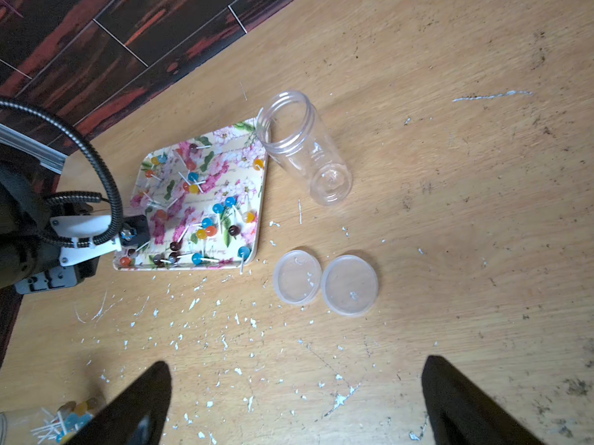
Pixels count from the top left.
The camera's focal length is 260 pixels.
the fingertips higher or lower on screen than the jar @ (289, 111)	lower
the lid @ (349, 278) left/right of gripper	right
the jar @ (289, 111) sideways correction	left 0.5 cm
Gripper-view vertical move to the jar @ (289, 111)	up
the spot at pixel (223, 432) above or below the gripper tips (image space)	below
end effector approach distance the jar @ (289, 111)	17.8 cm
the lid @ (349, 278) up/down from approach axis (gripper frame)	down 7.7 cm
